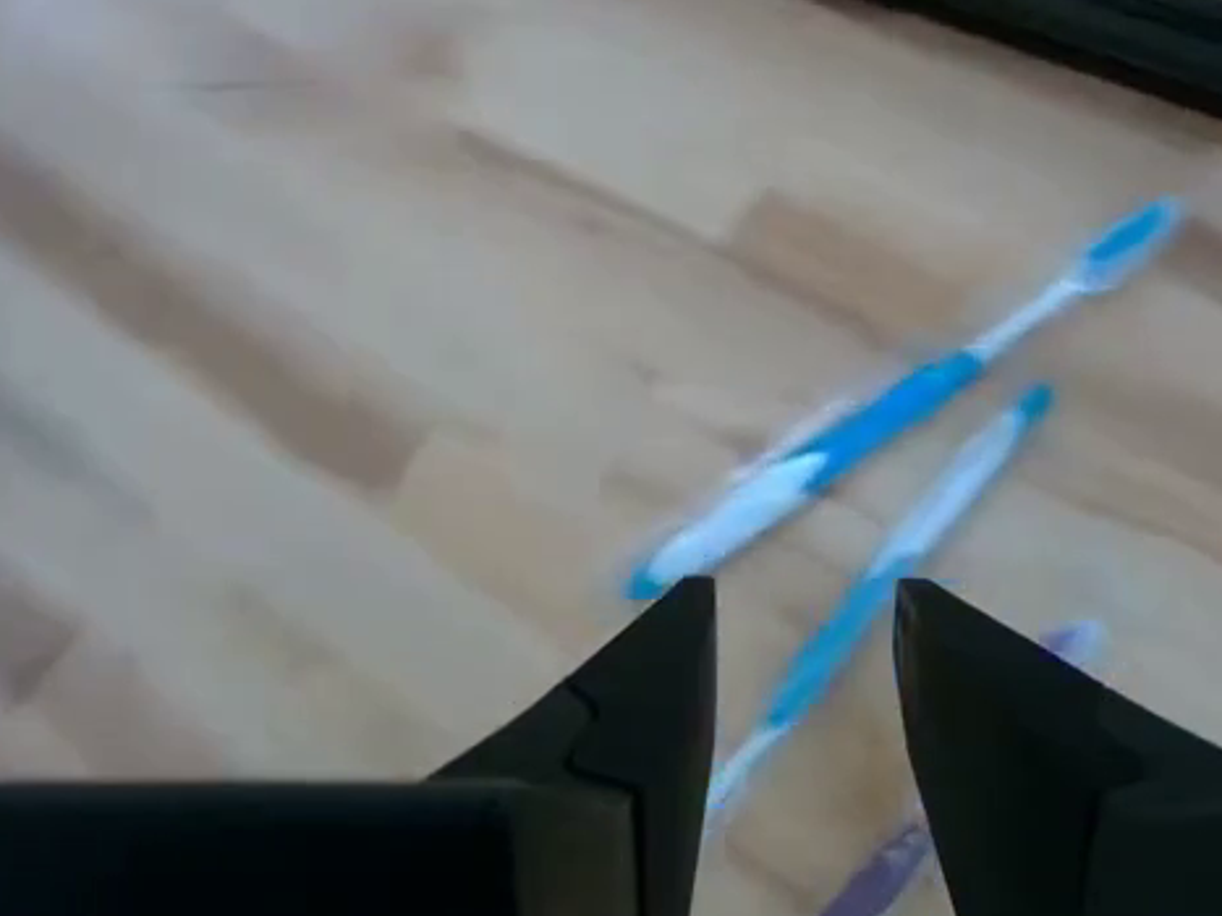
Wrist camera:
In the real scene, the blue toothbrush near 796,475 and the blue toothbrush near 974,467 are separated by 4.9 cm, point to point.
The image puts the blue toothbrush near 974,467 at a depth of 23.1 cm.
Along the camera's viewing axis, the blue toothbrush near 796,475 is 24.1 cm out.
